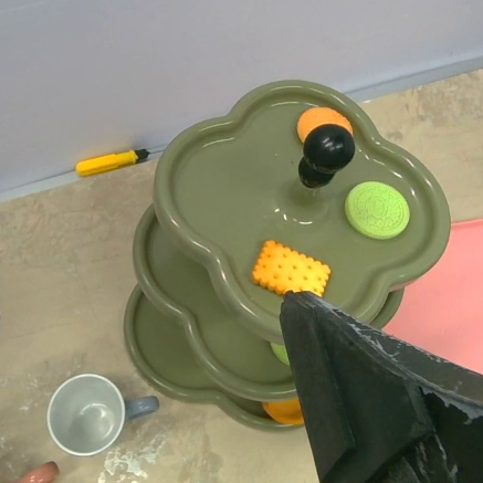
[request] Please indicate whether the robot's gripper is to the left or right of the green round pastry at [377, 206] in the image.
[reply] left
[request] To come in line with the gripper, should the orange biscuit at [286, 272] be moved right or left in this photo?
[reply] left
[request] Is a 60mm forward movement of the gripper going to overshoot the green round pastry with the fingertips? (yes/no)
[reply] no
